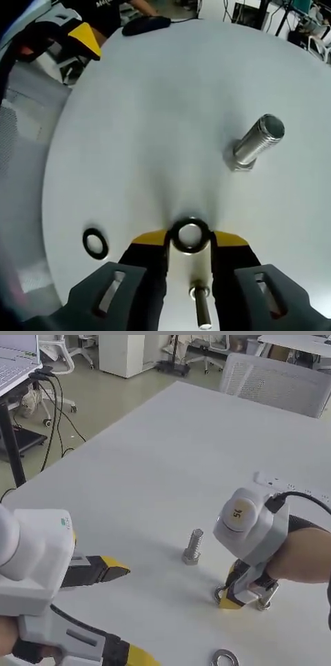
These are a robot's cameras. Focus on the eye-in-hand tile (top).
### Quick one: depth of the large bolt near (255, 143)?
8.3 centimetres

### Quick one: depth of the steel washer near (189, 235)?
11.8 centimetres

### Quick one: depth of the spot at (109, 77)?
18.7 centimetres

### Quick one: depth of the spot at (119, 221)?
13.1 centimetres

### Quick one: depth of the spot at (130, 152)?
14.7 centimetres

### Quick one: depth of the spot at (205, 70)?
16.4 centimetres

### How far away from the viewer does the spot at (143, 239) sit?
8.6 centimetres

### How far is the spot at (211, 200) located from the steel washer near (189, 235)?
3.8 centimetres

